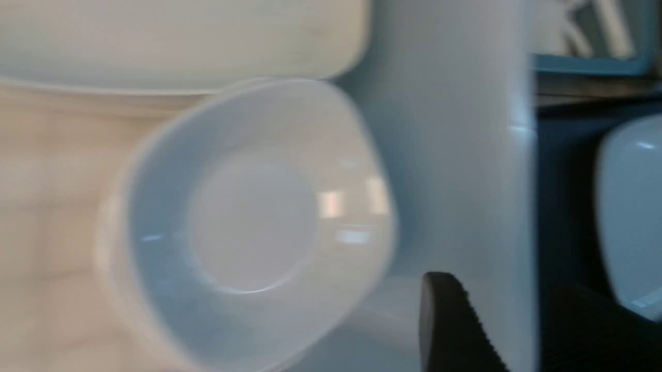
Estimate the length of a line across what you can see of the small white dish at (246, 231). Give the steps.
Actual size ≈ 12.3 cm
Edges: (182, 116), (315, 341)
Size in pixels = √((315 - 182)² + (341 - 116)²) = 261 px
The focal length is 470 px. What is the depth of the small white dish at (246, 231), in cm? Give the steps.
Depth = focal length · actual size / size in pixels = 470 · 12.3 / 261 = 22.1 cm
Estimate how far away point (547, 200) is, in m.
0.49
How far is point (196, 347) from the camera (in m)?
0.21
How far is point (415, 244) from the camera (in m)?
0.33
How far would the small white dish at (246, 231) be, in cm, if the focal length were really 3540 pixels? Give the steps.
Depth = focal length · actual size / size in pixels = 3540 · 12.3 / 261 = 166.8 cm
